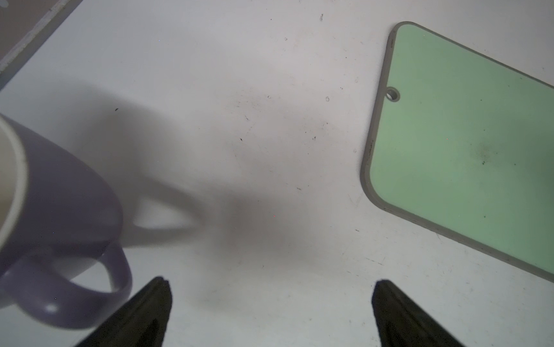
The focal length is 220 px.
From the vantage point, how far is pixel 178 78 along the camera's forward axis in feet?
0.699

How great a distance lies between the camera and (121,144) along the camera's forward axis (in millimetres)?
188

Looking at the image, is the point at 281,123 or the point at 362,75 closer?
the point at 281,123

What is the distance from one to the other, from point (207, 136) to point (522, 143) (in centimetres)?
34.9

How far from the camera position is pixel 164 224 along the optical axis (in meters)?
0.177

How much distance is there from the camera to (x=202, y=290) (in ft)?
0.556

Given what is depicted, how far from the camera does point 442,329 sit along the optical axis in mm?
69

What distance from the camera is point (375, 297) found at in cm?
9.8

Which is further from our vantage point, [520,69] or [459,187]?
[520,69]

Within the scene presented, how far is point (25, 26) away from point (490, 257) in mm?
504

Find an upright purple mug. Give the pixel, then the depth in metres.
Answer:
(61, 209), 0.097 metres

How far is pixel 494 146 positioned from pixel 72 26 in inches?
18.15

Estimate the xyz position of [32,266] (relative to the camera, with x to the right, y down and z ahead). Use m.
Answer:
(-0.088, 0.031, 0.078)

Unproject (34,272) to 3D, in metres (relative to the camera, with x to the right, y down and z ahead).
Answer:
(-0.087, 0.033, 0.077)

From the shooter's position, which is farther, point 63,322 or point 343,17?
point 343,17

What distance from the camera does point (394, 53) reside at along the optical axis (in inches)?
10.12

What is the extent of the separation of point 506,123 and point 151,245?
15.35 inches

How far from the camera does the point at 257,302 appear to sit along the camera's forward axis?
0.567ft
